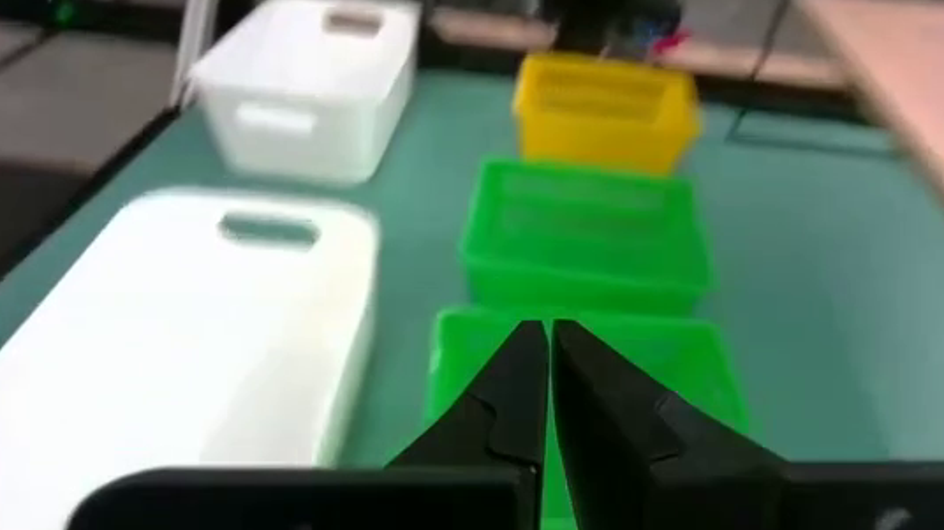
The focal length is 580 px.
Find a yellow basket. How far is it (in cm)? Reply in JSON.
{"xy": [597, 95], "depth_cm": 53.1}
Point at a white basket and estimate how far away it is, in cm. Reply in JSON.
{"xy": [346, 43], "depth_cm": 51.7}
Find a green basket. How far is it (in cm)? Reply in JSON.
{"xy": [585, 238], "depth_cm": 43.2}
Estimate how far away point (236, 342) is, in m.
0.335
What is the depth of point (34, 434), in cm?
22.5
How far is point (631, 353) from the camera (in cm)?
32.4
